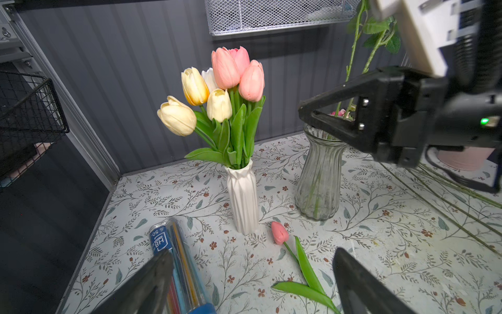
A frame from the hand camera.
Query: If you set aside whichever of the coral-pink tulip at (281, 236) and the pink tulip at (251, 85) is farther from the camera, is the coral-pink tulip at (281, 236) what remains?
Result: no
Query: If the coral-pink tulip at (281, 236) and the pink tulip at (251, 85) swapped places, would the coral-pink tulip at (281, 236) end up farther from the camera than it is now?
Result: no
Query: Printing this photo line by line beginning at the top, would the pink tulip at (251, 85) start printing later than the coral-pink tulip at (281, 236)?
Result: no
